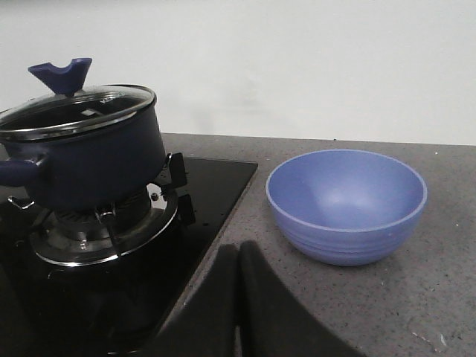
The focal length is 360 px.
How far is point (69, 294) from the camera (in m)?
0.363
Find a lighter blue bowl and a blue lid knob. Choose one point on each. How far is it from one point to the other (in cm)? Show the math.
Lighter blue bowl: at (346, 206), depth ≈ 41.6 cm
Blue lid knob: at (67, 79), depth ≈ 38.5 cm
Gap in the image plane ≈ 33.1 cm
Depth gap = 41.6 − 38.5 = 3.1 cm
Straight-line distance = √(gap in the image plane² + depth gap²) = √(33.1² + 3.1²) = 33.2 cm
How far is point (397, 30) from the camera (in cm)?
50.9
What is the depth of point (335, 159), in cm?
42.1
